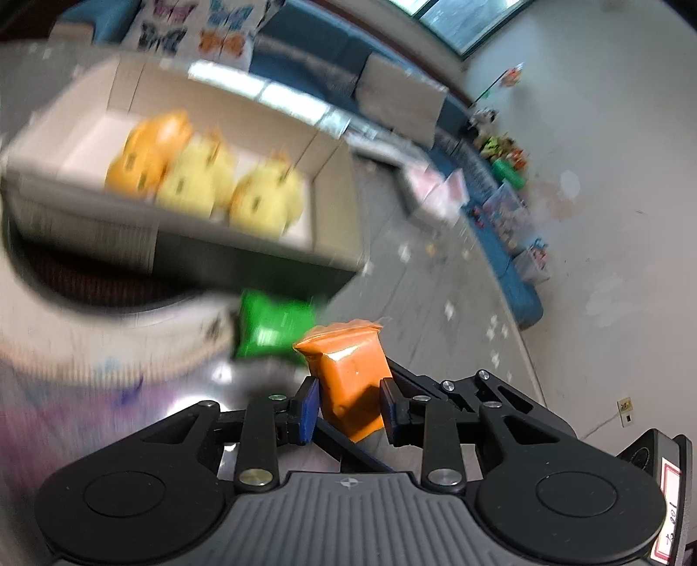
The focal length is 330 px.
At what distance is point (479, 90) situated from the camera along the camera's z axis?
2.095m

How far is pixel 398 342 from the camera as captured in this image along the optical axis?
32.4cm

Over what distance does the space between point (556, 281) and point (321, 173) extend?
1.901 metres

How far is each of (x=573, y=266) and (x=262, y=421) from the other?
210.0 centimetres

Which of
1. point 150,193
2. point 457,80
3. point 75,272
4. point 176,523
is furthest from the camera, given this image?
point 457,80

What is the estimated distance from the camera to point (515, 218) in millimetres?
1680

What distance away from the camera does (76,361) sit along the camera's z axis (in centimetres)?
14.3

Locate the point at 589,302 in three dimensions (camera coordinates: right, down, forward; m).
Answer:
(1.421, -0.027, 1.550)

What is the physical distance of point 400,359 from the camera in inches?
12.36

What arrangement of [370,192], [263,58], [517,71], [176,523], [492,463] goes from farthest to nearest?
[517,71] → [263,58] → [370,192] → [492,463] → [176,523]

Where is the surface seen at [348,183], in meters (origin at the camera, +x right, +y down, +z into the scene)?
(-0.002, -0.116, 0.291)

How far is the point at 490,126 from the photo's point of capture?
2.051m

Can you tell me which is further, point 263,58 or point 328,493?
point 263,58

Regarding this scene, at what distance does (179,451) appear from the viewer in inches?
2.47

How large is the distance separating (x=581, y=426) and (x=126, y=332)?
215.4 cm

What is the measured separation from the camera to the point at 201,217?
6.60 inches

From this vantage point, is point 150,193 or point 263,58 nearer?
point 150,193

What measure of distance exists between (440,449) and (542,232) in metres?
2.176

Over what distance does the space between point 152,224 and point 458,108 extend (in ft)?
7.865

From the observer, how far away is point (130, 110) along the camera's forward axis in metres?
0.232

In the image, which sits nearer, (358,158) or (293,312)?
(293,312)

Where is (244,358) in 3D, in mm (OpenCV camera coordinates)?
(-76, 36, 220)

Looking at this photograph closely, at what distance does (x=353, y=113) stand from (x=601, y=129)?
1626 millimetres
